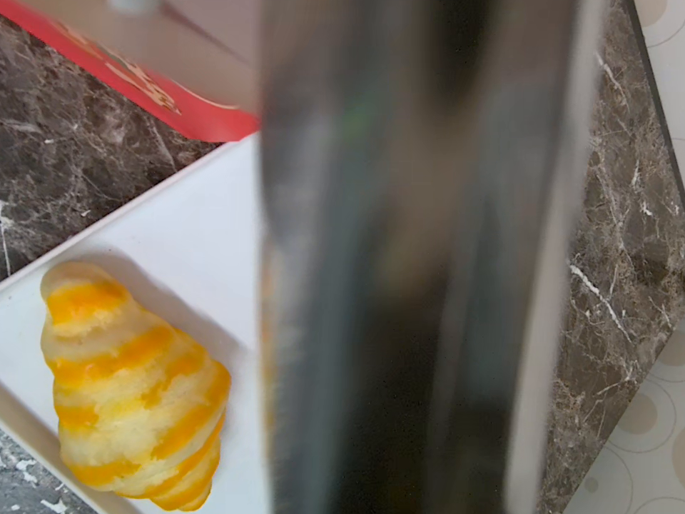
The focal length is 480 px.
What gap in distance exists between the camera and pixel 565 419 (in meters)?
0.522

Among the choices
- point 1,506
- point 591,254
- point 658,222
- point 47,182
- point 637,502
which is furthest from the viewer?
point 637,502

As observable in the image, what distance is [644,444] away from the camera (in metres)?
0.607

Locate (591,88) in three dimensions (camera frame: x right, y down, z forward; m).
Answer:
(0.241, -0.151, 0.423)

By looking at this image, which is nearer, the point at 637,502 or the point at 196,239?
the point at 196,239

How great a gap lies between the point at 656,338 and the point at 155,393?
593 millimetres

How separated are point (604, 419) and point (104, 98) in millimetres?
596

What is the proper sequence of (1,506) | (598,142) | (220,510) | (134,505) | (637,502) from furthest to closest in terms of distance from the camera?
(637,502) > (598,142) > (220,510) > (134,505) > (1,506)

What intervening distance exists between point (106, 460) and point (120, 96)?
0.173 m

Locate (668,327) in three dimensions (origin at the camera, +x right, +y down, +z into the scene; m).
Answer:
(0.435, 0.087, 0.589)

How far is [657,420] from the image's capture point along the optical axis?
0.614 m

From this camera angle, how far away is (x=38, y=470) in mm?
298

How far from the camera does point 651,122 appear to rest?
0.477 m

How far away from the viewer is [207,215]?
0.298 meters

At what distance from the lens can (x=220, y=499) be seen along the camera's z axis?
0.349 meters

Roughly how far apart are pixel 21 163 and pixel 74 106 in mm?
36

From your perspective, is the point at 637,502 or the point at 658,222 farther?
the point at 637,502

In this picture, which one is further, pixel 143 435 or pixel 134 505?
pixel 134 505

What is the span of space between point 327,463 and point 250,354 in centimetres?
27.4

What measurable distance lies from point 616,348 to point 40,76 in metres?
0.587

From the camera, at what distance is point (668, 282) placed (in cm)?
56.6

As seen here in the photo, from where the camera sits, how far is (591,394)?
53.7 cm

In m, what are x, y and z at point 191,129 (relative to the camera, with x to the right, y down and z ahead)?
(-0.079, -0.065, 0.270)
